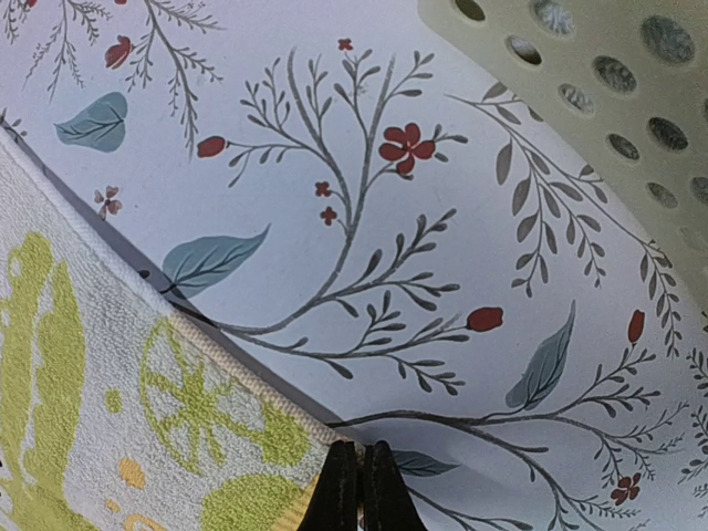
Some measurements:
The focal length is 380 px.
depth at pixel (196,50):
9 centimetres.
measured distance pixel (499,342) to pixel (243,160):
8 centimetres.
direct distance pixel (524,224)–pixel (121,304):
11 centimetres.
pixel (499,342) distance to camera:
9 centimetres.
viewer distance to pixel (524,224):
9 centimetres.
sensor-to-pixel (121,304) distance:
10 centimetres.
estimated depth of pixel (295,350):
10 centimetres.
